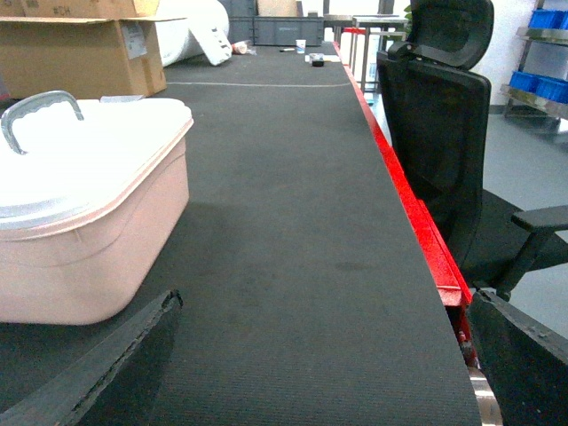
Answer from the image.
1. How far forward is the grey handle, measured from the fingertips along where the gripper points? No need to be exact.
30 cm
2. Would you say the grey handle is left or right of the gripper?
left
